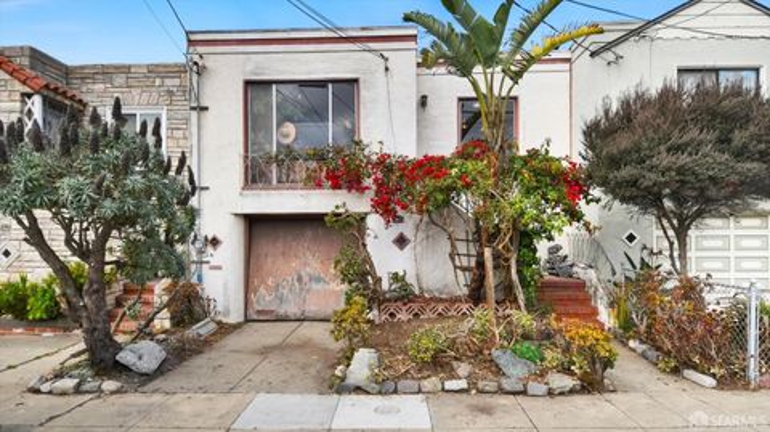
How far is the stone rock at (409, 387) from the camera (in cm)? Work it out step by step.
Edge pixels: (396, 386), (419, 386)
True size ~ 27.8 cm
Apparent size = 419 - 396 = 23 px
Focal length ~ 500 px
Distance from the camera = focal length * true size / apparent size = 500 * 27.8 / 23 = 604.3 cm
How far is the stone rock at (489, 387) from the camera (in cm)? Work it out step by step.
Edge pixels: (476, 386), (499, 386)
True size ~ 26.9 cm
Apparent size = 499 - 476 = 23 px
Distance from the camera = focal length * true size / apparent size = 500 * 26.9 / 23 = 584.8 cm
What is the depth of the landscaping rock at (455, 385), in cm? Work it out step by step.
Edge pixels: (442, 385), (468, 384)
True size ~ 31.0 cm
Apparent size = sqrt((468 - 442)**2 + (385 - 384)**2) = 26 px
Distance from the camera = focal length * true size / apparent size = 500 * 31.0 / 26 = 596.2 cm
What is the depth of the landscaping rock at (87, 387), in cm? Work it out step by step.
Edge pixels: (78, 387), (99, 387)
True size ~ 25.9 cm
Apparent size = 99 - 78 = 21 px
Distance from the camera = focal length * true size / apparent size = 500 * 25.9 / 21 = 616.7 cm
